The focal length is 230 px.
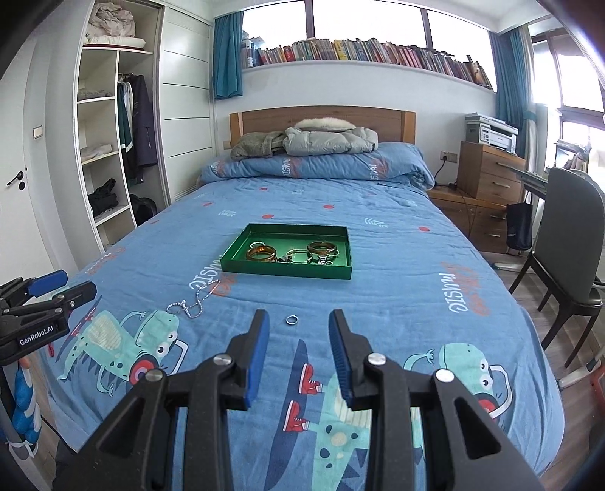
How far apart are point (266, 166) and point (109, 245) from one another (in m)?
1.373

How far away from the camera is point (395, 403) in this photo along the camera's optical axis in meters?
0.055

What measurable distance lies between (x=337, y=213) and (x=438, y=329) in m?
0.595

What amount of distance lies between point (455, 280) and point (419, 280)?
0.102 meters

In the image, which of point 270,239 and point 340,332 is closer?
point 340,332

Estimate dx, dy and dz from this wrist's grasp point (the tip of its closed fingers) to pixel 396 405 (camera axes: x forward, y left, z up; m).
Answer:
(-0.075, -0.028, -0.009)

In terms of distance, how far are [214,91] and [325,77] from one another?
3.229 feet

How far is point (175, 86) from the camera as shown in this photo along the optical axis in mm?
1235

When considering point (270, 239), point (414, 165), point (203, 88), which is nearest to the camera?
point (270, 239)

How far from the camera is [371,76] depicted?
4.556 ft

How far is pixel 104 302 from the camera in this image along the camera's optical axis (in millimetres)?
435

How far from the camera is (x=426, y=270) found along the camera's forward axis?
1.679 ft

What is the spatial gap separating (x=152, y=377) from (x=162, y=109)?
1811 millimetres

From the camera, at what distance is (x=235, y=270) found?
524 millimetres

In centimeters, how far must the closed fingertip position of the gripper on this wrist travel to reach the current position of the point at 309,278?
37.4

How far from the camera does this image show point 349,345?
88 mm

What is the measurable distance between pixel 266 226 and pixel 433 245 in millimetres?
520

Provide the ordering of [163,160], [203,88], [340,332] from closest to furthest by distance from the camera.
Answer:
[340,332]
[163,160]
[203,88]

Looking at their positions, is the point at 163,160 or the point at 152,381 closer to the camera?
the point at 152,381

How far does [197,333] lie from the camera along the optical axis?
0.375 meters

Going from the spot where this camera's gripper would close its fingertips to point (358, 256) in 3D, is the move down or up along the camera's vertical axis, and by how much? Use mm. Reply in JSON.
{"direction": "up", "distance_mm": 31}

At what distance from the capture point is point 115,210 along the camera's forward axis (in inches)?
43.83

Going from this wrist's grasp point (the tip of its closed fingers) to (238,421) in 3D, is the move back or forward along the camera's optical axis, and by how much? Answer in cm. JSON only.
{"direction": "forward", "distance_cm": 11.0}

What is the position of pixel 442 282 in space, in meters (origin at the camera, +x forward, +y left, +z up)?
(0.464, -0.332, -0.066)

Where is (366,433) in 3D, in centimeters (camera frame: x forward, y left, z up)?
(21.8, -8.5, -22.4)

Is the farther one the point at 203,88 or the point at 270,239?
the point at 203,88

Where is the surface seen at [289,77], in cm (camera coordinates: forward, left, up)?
(152.1, 8.2, 147.8)
